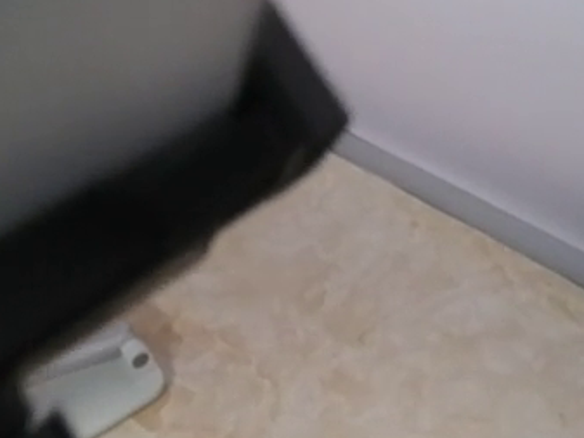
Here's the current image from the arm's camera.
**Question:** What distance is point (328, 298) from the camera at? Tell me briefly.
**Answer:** 45.3 centimeters, roughly.

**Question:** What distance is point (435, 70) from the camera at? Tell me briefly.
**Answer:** 48.6 centimeters, roughly.

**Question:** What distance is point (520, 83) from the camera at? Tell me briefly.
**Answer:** 44.0 centimeters, roughly.

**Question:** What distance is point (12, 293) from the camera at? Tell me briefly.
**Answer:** 7.1 centimeters, roughly.

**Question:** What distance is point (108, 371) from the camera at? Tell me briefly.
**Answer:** 42.1 centimeters, roughly.

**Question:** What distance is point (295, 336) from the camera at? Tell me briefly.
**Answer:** 43.8 centimeters, roughly.

